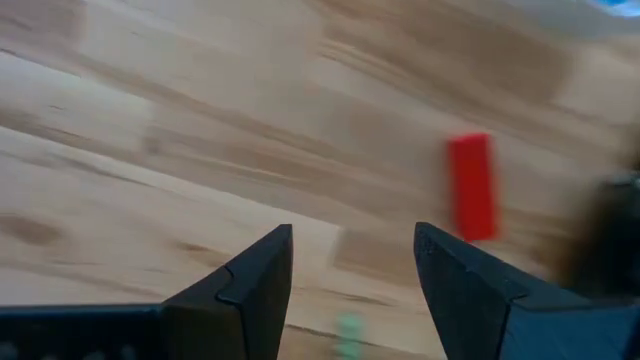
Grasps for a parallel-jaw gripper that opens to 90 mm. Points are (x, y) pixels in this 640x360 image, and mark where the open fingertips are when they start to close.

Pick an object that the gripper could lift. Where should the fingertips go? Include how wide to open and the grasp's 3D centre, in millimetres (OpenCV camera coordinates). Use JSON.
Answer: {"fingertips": [[441, 200], [502, 184]], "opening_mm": 47, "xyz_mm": [107, 9, 238]}

